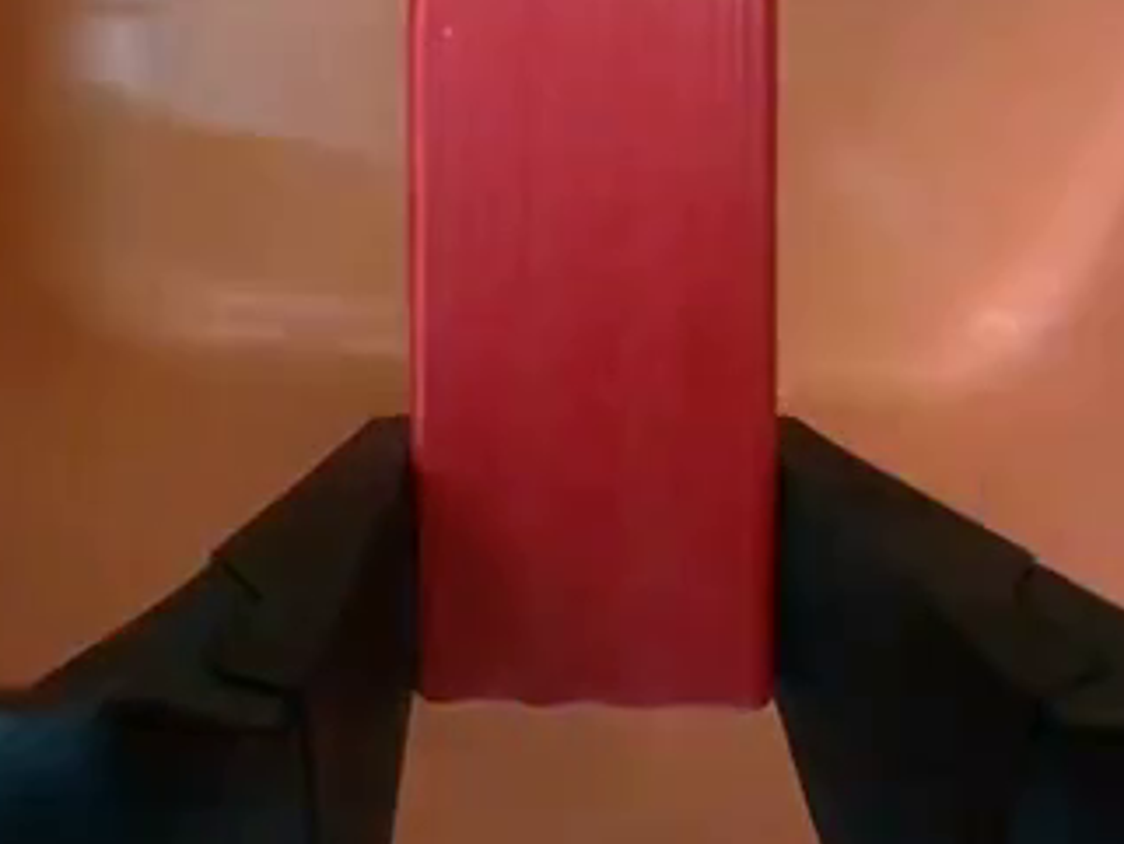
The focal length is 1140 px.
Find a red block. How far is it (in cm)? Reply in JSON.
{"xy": [597, 68], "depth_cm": 8.4}
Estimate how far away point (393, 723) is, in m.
0.087
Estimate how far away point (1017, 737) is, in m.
0.056
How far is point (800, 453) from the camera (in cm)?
9.1
